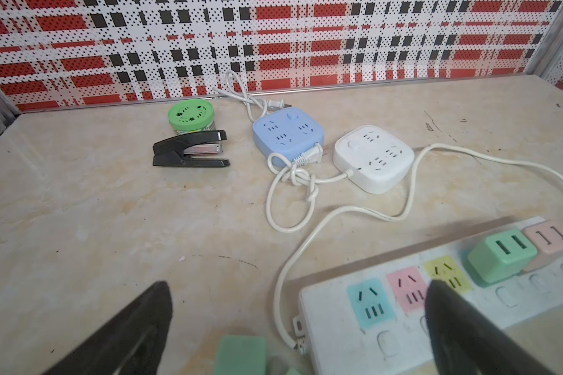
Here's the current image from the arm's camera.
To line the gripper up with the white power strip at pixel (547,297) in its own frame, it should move 236 mm to the right and 138 mm down.
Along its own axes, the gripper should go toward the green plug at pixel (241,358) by 44 mm to the left and 147 mm down.
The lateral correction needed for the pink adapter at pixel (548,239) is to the right.
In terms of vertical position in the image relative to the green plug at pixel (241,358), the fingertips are further up.
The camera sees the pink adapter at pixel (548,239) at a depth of 234 mm.
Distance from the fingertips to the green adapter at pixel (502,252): 224 mm.
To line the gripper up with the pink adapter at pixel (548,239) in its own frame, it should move 229 mm to the right and 85 mm down.
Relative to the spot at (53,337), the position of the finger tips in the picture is higher.
